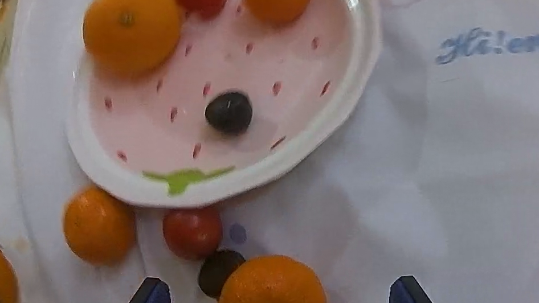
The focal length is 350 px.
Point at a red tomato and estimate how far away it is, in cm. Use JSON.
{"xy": [192, 232], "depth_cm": 15.5}
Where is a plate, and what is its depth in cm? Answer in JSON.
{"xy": [351, 51], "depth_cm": 16.6}
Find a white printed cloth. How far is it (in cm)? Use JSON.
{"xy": [522, 182], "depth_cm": 12.8}
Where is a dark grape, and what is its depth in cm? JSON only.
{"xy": [218, 270], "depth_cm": 15.8}
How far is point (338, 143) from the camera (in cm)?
16.7
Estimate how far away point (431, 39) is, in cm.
16.3
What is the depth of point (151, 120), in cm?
20.4
